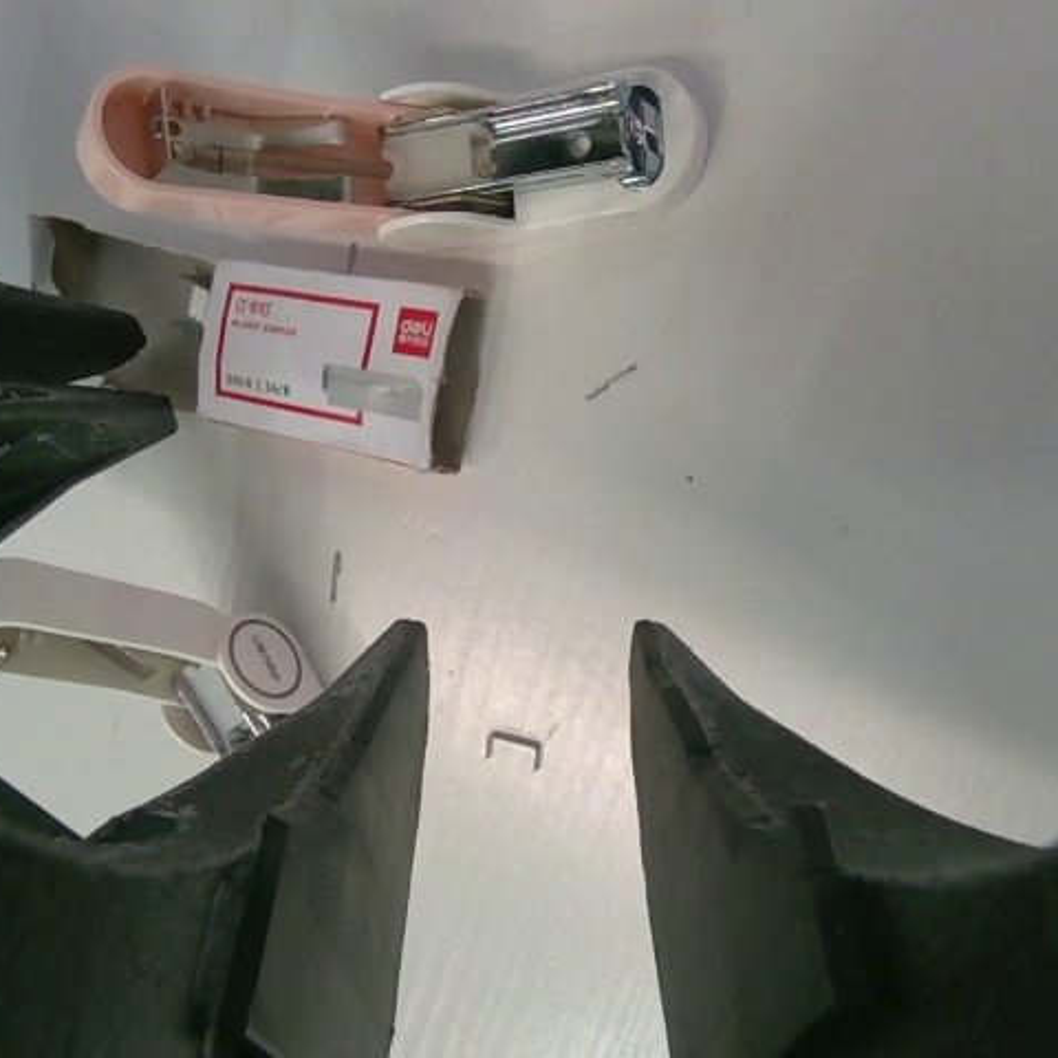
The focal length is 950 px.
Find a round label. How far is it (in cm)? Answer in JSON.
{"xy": [267, 666], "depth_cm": 22.4}
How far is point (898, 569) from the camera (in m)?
0.172
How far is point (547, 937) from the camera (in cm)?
21.2
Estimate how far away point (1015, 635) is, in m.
0.165
